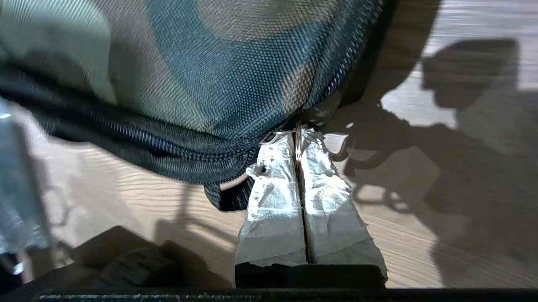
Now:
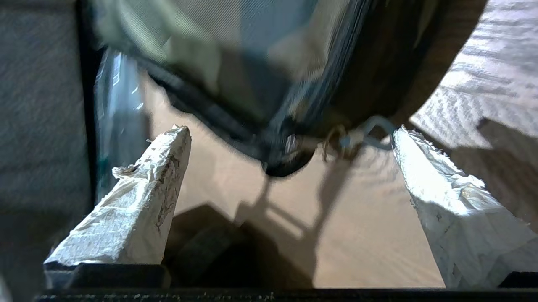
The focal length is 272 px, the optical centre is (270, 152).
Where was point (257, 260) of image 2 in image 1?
[187, 283]
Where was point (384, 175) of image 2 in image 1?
hidden
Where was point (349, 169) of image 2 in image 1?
hidden
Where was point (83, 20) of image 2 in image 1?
out of view
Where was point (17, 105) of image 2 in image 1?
out of view
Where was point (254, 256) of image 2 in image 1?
[183, 280]
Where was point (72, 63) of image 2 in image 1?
out of view
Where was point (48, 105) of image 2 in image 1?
out of view
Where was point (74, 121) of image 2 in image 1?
out of view
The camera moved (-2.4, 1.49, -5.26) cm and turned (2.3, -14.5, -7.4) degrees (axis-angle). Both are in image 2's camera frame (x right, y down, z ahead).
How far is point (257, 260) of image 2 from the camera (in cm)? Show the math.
Same point in image 1: (187, 283)
Lens distortion: small
Without the rotation = (187, 283) rotated by (-2.3, 14.5, 7.4) degrees = (241, 283)
Disparity in y = 283 − 260 = 23 px
Pixels from centre = 283 − 152 = 131 px
Depth = (focal length × move down − pixels from centre × move ahead) / disparity = (272 × 1.49 − 131 × (-5.26)) / 23 = (405.28 − (-689.06)) / 23 = 1094.34 / 23 = 47.6 cm
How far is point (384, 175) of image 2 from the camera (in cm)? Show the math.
Same point in image 1: hidden, so can't triangulate
Depth by eye ≈ 31.8 cm
